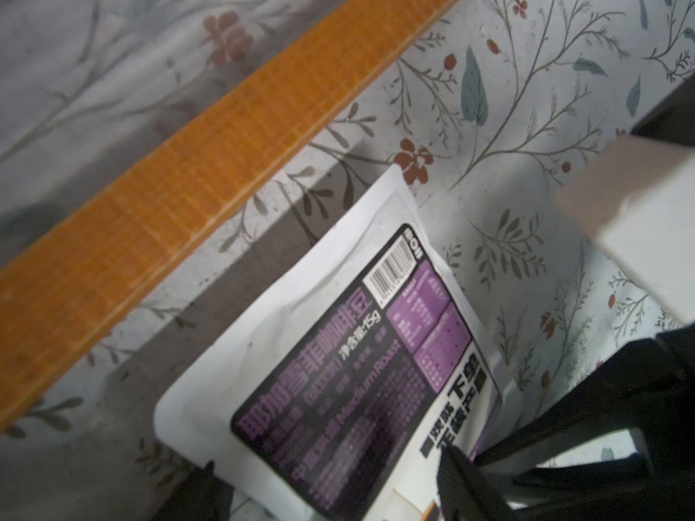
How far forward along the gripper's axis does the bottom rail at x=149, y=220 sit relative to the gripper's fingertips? Roughly 0.2 in.
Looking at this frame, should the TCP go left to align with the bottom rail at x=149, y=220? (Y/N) Y.
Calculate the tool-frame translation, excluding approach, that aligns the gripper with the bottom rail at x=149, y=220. Left by 1.6 in / up by 2.6 in.
